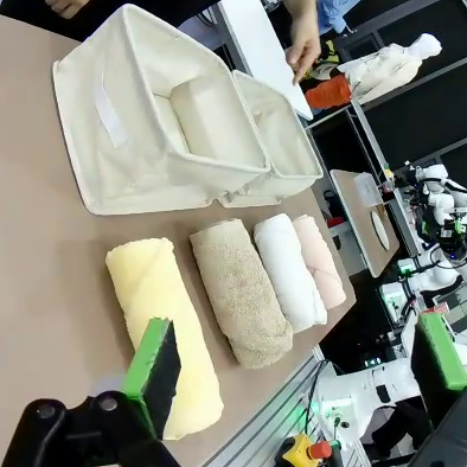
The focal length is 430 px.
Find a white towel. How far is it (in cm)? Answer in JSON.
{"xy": [276, 241], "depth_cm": 77.7}
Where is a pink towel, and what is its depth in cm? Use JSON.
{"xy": [317, 254], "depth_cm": 93.0}
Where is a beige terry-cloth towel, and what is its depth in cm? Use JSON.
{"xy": [253, 324], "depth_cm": 55.9}
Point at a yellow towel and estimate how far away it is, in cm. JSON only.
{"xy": [151, 289], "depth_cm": 41.7}
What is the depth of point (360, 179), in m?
2.722
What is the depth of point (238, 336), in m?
0.562
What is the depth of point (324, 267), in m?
0.933
